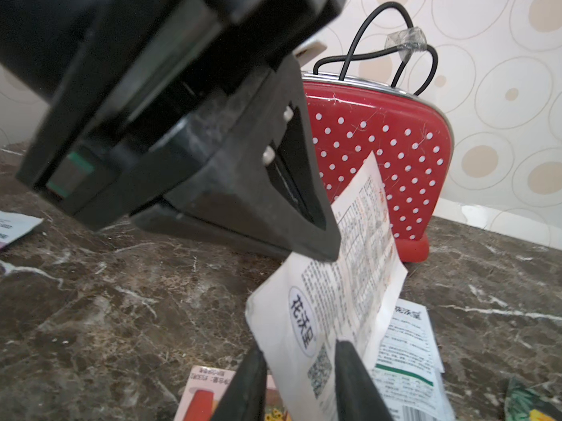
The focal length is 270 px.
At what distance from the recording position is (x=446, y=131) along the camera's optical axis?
27.4 centimetres

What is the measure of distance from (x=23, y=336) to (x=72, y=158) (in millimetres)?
257

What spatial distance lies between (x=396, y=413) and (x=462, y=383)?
7.8 cm

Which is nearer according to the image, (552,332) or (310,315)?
(310,315)

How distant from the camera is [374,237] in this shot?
18.0 centimetres

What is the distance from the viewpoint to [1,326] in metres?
0.242

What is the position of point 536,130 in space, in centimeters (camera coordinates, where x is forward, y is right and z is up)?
(41.5, 42.7, 12.4)

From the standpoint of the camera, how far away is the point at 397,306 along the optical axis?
0.958 ft

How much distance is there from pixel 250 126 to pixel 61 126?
0.127 feet

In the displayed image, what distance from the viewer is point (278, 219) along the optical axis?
80mm

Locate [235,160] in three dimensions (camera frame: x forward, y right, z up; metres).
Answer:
(0.061, -0.010, 0.011)

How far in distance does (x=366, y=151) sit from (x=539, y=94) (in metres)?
0.354

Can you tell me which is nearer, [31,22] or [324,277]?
[31,22]

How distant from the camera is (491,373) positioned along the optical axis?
0.784ft

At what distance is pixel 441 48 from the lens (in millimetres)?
416

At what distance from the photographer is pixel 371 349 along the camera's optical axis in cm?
16.4

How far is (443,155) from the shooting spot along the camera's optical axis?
0.921 feet

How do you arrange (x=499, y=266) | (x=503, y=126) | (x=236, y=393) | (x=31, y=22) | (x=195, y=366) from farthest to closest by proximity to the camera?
(x=503, y=126) > (x=499, y=266) > (x=195, y=366) > (x=236, y=393) > (x=31, y=22)

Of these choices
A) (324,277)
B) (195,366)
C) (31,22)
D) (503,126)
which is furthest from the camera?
(503,126)

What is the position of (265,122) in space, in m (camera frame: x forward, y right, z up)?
(0.074, -0.004, 0.022)

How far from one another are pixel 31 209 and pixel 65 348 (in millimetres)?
236

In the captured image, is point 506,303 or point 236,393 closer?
point 236,393

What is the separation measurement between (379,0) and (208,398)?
54.0cm
